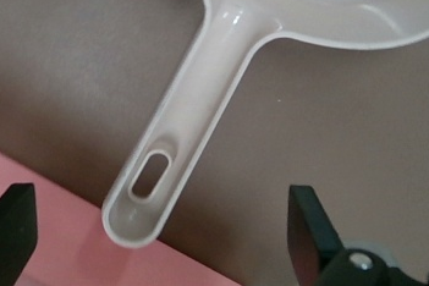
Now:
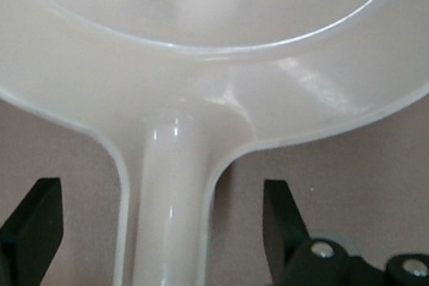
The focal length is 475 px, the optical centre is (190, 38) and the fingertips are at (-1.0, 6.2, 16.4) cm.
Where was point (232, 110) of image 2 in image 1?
[273, 17]
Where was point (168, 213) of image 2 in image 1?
[212, 62]
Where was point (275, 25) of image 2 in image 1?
out of view
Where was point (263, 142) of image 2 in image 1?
[292, 39]
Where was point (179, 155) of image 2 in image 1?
[235, 27]
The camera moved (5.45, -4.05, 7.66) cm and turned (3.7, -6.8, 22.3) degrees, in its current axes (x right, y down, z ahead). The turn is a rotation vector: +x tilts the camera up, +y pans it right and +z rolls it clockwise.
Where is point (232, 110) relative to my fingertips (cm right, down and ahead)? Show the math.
Match in image 1: (273, 17)
Lens distortion: small
Without the rotation = (273, 17) rotated by (-3.7, 6.8, -22.3) degrees = (322, 5)
Disparity in y = 5 − 110 = -105 px
Pixels from centre = 5 − 38 = -33 px
Depth = (focal length × move down − pixels from centre × move ahead) ÷ disparity = (475 × (-4.05) − (-33) × 7.66) ÷ (-105) = (-1923.75 − (-252.78)) ÷ (-105) = -1670.97 ÷ (-105) = 15.9 cm
Right of the camera = (x − centre x) × depth ÷ focal length = (232 − 190) × 15.9 ÷ 475 = 1.4 cm
Down from the camera = (y − centre y) × depth ÷ focal length = (110 − 38) × 15.9 ÷ 475 = 2.4 cm
From the fingertips = (right, down, depth) − fingertips = (1.4, 2.4, 15.9) − (-1.0, 6.2, 16.4) = (2.4, -3.8, -0.5) cm
Between the fingers? no
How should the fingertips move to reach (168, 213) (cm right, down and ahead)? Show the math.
Match in image 1: (212, 62)
Lens distortion: small
Without the rotation = (212, 62) rotated by (-3.7, 6.8, -22.3) degrees = (282, 71)
Disparity in y = 71 − 213 = -142 px
Pixels from centre = 71 − 38 = 33 px
Depth = (focal length × move down − pixels from centre × move ahead) ÷ disparity = (475 × (-4.05) − 33 × 7.66) ÷ (-142) = (-1923.75 − 252.78) ÷ (-142) = -2176.53 ÷ (-142) = 15.3 cm
Right of the camera = (x − centre x) × depth ÷ focal length = (168 − 190) × 15.3 ÷ 475 = -0.7 cm
Down from the camera = (y − centre y) × depth ÷ focal length = (213 − 38) × 15.3 ÷ 475 = 5.6 cm
From the fingertips = (right, down, depth) − fingertips = (-0.7, 5.6, 15.3) − (-1.0, 6.2, 16.4) = (0.3, -0.6, -1.1) cm
Between the fingers? yes
